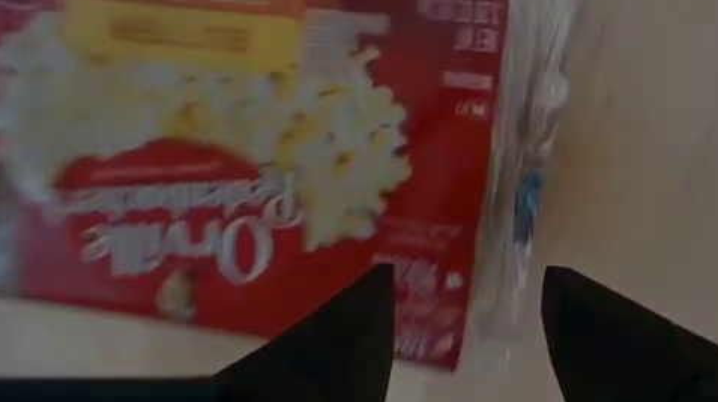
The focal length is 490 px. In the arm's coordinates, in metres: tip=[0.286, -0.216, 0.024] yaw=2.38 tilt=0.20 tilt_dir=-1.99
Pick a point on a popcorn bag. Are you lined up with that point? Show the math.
Popcorn bag: at (221, 105)
Going straight down, the gripper lands at: (474, 259)
Error right in the picture ≈ -0.068 m
Error up in the picture ≈ 0.041 m
Picture right, in the arm's axes = (cos(yaw), sin(yaw)) = (cos(2.38), sin(2.38)) = (-0.724, 0.690)
Picture up, in the arm's axes = (-sin(yaw), cos(yaw)) = (-0.690, -0.724)
Move = error right * picture right + error up * picture up = -0.068 * (-0.724, 0.690) + 0.041 * (-0.690, -0.724) = (0.021, -0.077) m
Goal = tip + move = (0.286, -0.216) + (0.021, -0.077) = (0.307, -0.293) m
Length of the move = sqrt(0.021^2 + (-0.077)^2) = 0.080 m
Lined up (within 0.02 m)? 0.080 >= 0.02, so no
